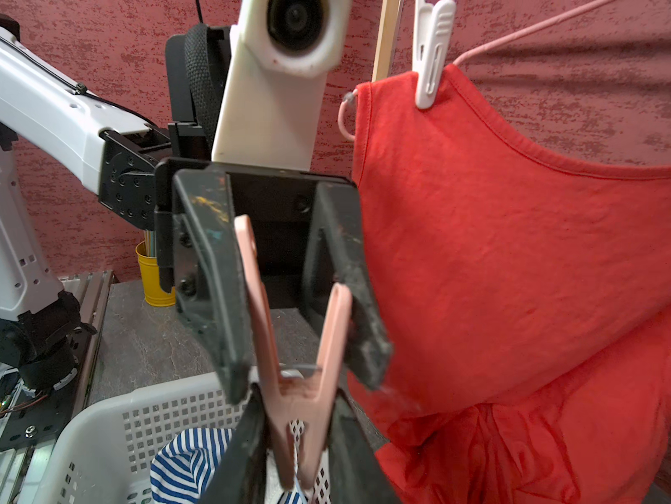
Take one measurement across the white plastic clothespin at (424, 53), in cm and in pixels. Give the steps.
Physical size ≈ 2.1 cm
Opposite edges: (413, 53), (445, 55)
Size in the image = √((445 − 413)² + (55 − 53)²) = 32 px
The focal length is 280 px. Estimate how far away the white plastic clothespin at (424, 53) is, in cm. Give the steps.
Distance = focal length × physical size ÷ size in the image = 280 × 2.1 ÷ 32 = 18.4 cm
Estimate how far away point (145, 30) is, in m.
0.555
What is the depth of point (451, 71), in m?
0.194
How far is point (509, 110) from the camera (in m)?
0.513
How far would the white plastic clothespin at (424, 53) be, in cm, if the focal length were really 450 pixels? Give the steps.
Distance = focal length × physical size ÷ size in the image = 450 × 2.1 ÷ 32 = 29.5 cm
